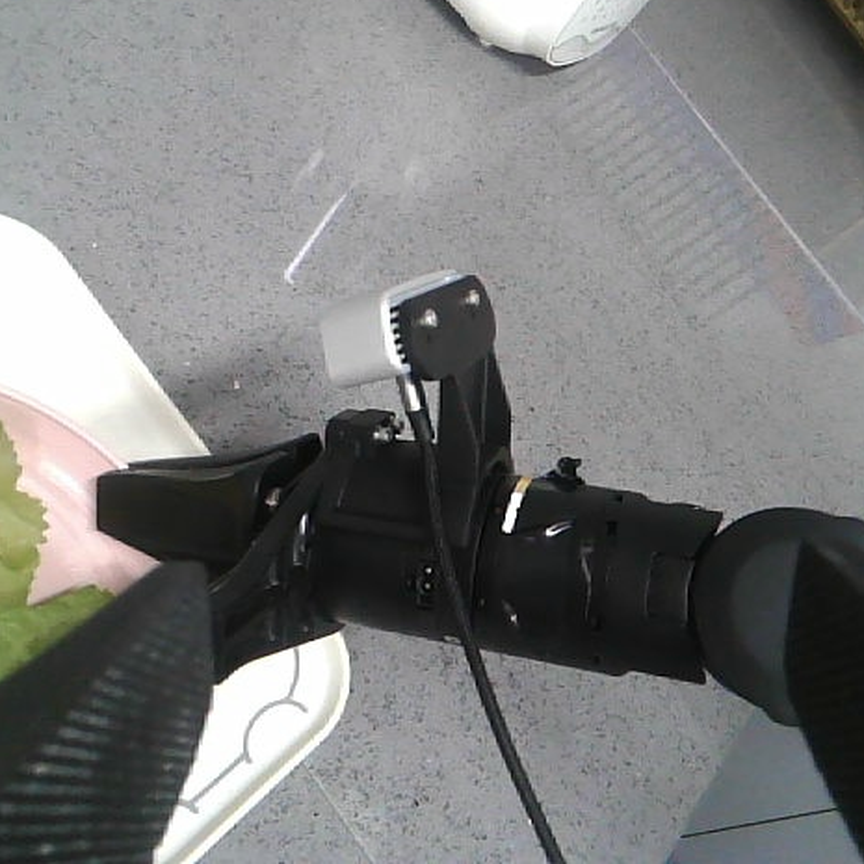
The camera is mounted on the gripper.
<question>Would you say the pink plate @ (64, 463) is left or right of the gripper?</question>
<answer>Left!</answer>
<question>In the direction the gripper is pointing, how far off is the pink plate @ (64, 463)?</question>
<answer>About 20 centimeters.</answer>
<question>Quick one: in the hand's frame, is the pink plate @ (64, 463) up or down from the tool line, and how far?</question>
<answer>Down: 8 centimeters.</answer>
